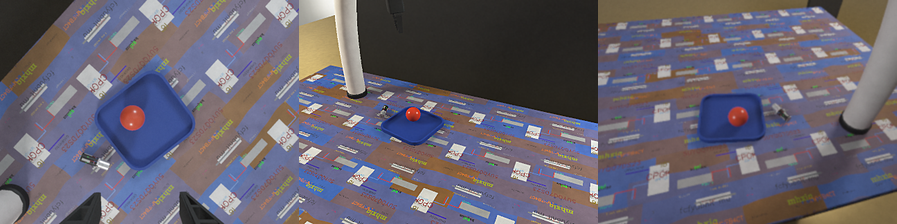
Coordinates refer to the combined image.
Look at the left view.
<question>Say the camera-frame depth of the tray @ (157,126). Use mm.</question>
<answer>Approximately 457 mm</answer>
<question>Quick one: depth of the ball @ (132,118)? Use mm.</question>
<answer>Approximately 392 mm</answer>
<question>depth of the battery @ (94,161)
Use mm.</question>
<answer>Approximately 426 mm</answer>
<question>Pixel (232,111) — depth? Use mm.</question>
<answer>Approximately 482 mm</answer>
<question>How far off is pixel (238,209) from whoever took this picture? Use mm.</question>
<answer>Approximately 496 mm</answer>
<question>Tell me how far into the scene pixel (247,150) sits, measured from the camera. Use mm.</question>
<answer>Approximately 491 mm</answer>
